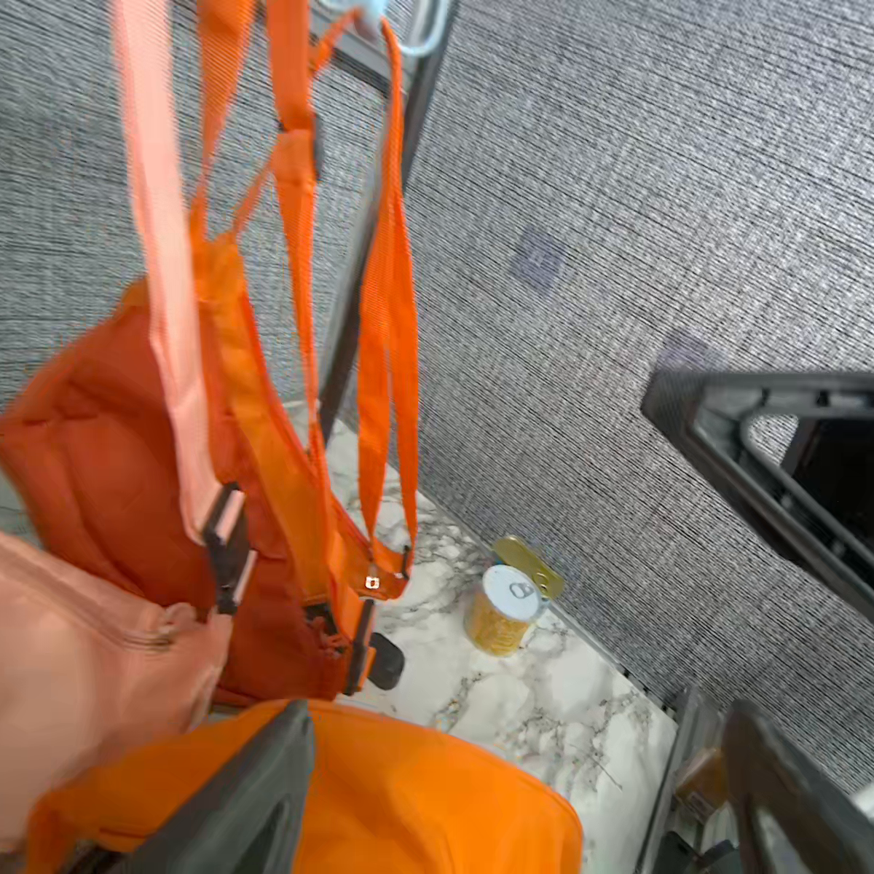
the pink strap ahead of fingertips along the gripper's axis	13cm
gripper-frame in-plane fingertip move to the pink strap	Left by 14cm, then up by 1cm
